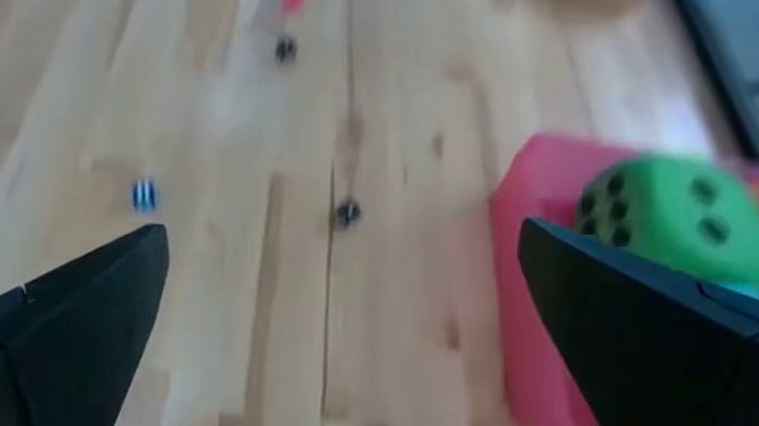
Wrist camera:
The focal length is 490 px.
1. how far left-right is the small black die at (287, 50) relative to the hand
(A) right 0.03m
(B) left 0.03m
B
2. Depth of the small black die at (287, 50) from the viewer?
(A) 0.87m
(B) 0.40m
B
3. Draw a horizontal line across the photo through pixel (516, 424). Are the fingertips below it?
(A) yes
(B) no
B
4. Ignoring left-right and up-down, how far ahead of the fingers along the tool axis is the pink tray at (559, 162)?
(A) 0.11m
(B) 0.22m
B
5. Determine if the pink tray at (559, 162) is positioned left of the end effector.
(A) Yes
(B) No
B
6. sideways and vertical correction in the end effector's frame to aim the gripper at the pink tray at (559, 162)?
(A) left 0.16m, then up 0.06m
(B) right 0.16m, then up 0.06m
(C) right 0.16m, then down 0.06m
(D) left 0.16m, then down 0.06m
C
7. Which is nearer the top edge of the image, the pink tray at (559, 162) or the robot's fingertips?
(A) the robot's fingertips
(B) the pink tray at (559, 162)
B
